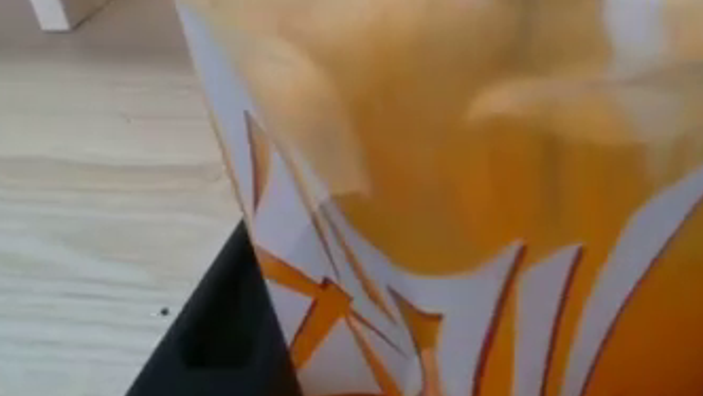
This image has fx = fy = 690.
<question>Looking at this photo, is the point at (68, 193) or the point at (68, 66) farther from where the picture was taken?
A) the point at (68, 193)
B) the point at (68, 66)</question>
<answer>B) the point at (68, 66)</answer>
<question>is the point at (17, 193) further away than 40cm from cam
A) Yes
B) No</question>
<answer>B) No</answer>
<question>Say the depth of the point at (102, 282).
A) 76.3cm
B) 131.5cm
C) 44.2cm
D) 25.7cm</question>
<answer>D) 25.7cm</answer>
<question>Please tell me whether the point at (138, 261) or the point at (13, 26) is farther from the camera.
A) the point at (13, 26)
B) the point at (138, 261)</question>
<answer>A) the point at (13, 26)</answer>
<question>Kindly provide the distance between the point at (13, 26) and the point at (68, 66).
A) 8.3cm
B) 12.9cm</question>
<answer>A) 8.3cm</answer>
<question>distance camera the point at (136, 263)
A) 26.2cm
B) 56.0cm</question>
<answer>A) 26.2cm</answer>
